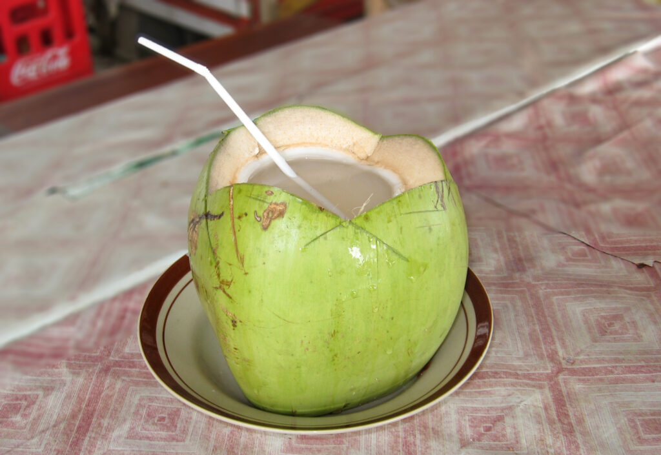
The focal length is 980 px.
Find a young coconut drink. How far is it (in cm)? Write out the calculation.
Pixel: (326, 264)
Endpoints: (318, 108), (334, 410)
Size in the image = sqrt((334 - 318)^2 + (410 - 108)^2) = 302 px
Physical size: about 17.4 cm
Distance = focal length * physical size / size in the image = 980 * 17.4 / 302 = 56.5 cm
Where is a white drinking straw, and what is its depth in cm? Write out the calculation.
Pixel: (243, 119)
Endpoints: (141, 36), (346, 219)
Size in the image = sqrt((346 - 141)^2 + (219 - 36)^2) = 275 px
Physical size: about 16.5 cm
Distance = focal length * physical size / size in the image = 980 * 16.5 / 275 = 58.8 cm
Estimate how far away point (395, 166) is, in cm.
61.8
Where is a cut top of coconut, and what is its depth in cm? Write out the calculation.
Pixel: (327, 157)
Endpoints: (216, 150), (444, 167)
Size in the image = sqrt((444 - 216)^2 + (167 - 150)^2) = 229 px
Physical size: about 14.5 cm
Distance = focal length * physical size / size in the image = 980 * 14.5 / 229 = 62.1 cm
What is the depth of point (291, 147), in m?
0.63
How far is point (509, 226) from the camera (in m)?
0.80
